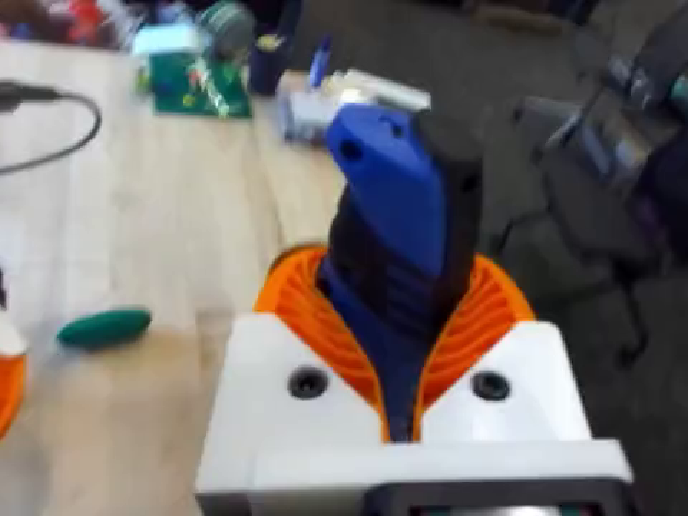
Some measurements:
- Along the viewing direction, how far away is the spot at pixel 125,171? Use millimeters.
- 763 mm
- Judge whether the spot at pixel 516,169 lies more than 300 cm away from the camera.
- Nope
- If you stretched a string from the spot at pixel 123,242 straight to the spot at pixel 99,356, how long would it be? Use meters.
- 0.161 m
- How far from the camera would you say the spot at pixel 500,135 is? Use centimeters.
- 278.6 cm
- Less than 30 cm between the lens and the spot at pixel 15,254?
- Nope
